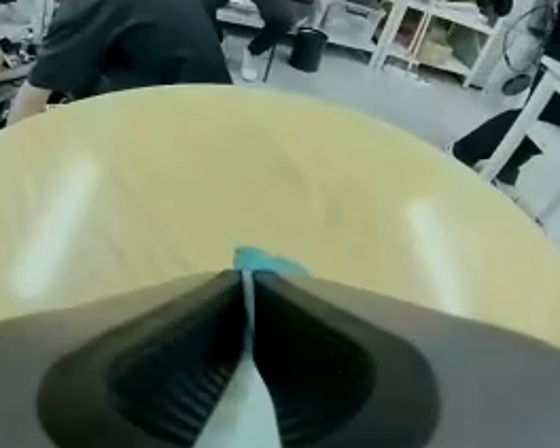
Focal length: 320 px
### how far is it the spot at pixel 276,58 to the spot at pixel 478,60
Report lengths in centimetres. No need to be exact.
Close to 188cm.

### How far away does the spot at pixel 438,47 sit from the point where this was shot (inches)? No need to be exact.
About 88in.

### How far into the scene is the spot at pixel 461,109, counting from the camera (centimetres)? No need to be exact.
The depth is 232cm.

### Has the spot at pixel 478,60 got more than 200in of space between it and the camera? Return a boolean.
False

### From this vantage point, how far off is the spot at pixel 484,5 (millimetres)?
Somewhere near 2049mm.

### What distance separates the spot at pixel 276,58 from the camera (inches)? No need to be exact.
80in or so.

